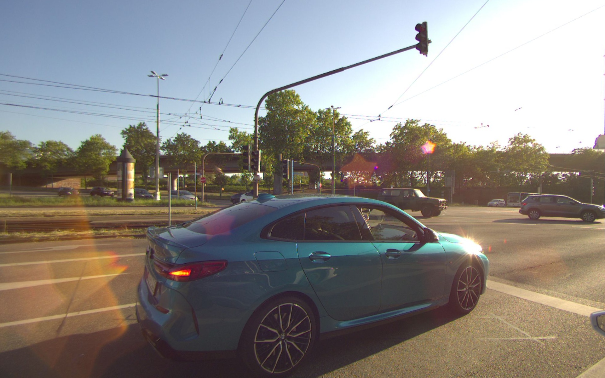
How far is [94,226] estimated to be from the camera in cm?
1204

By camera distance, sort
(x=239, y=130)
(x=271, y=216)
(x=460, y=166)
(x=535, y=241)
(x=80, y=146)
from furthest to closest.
(x=80, y=146), (x=460, y=166), (x=239, y=130), (x=535, y=241), (x=271, y=216)

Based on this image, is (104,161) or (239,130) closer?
(239,130)

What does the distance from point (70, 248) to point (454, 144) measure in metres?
74.3

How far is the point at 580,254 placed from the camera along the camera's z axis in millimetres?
7799

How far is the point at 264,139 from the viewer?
4849 cm

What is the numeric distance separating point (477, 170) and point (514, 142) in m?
24.3

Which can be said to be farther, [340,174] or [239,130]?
[340,174]

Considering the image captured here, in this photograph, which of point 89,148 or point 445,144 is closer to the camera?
point 445,144

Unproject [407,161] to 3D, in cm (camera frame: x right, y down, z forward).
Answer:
(2243, -637, 6794)

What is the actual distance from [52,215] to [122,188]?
46.5 ft

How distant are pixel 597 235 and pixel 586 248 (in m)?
3.84

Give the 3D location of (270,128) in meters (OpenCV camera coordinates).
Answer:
(-5.22, -9.04, 46.94)

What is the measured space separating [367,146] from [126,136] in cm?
5450

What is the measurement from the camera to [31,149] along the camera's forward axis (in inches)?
3080

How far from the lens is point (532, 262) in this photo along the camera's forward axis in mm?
6721

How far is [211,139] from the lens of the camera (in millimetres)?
58823

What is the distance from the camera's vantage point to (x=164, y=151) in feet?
245

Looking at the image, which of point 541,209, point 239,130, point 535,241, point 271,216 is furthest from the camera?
point 239,130

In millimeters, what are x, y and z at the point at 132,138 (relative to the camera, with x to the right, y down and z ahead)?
(-37645, -11151, 67614)

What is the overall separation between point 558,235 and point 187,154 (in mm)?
74364

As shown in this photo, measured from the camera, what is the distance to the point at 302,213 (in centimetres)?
290

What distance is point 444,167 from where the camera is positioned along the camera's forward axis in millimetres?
68010
